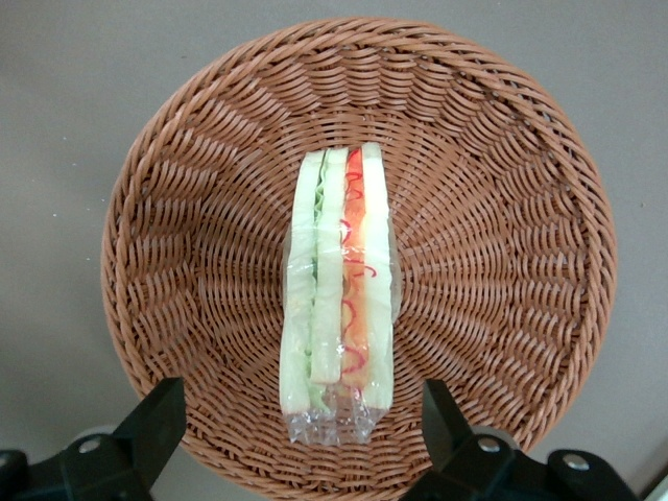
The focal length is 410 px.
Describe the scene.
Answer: A round brown wicker basket sits on a plain grey surface, with a sandwich-like item in clear plastic wrap lying in it. The item shows pale, green and orange-red layers. Two black gripper fingers reach in from the bottom corners.
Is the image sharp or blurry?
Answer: The image is mostly sharp, with the woven texture clearly visible.
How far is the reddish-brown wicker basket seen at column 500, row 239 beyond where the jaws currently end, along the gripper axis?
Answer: Roughly 11.0 cm
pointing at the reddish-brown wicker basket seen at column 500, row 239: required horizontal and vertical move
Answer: Right by 12.0 cm, then up by 4.5 cm
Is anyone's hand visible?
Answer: No, no hand is visible.
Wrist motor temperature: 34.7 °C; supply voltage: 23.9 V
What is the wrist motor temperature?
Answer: The wrist motor temperature is 34.7 °C.
